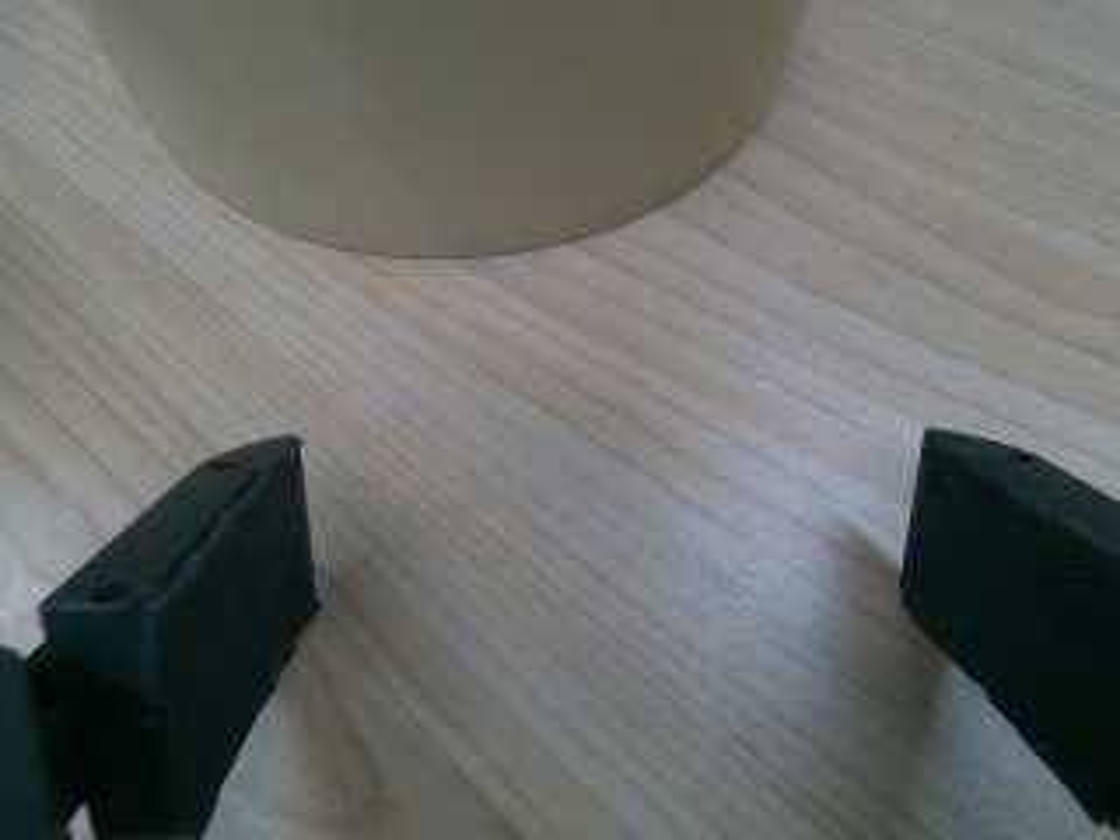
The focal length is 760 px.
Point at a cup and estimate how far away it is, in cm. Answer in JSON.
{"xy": [400, 127], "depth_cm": 10.7}
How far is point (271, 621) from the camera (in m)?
0.075
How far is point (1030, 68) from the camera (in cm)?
15.6
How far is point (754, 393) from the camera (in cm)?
11.8
